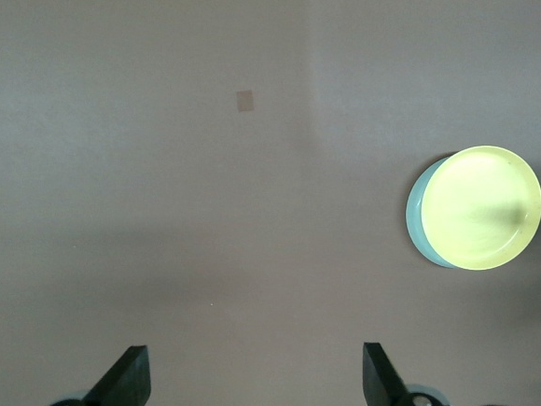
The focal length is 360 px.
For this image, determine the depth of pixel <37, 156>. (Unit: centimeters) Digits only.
54.7
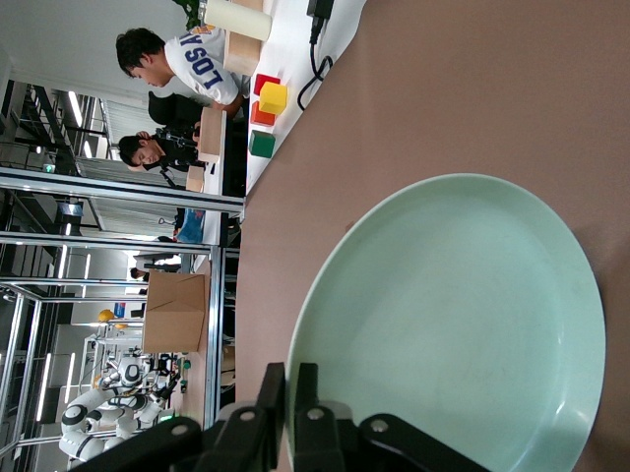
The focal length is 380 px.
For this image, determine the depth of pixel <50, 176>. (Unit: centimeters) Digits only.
94.2
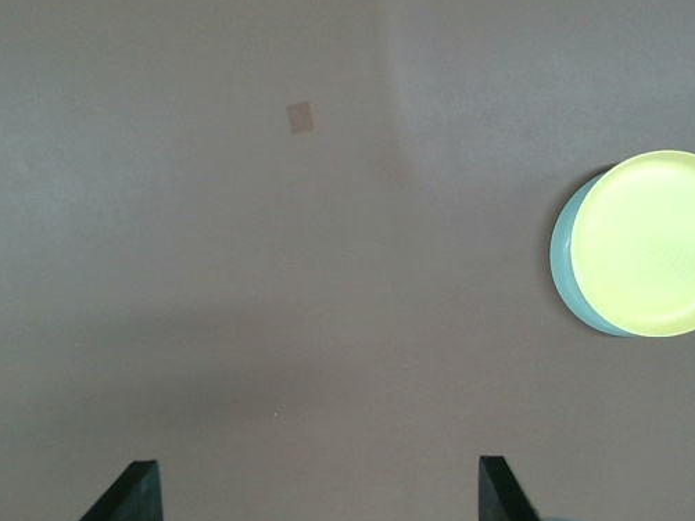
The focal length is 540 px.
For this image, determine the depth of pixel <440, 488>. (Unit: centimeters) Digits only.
58.9
